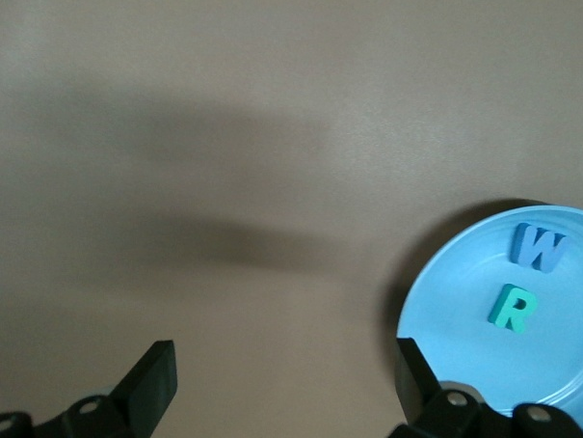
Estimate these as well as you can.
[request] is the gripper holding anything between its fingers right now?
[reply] no, it's empty
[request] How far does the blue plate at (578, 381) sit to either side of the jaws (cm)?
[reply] For the blue plate at (578, 381): 22.5 cm right.
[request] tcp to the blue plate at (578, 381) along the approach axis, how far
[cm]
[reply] Approximately 11.8 cm.
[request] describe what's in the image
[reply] A blue plate holding a blue letter W and a green letter R sits at the right on a plain greyish-beige surface, with two black gripper fingers at the bottom edge.
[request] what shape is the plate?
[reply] round
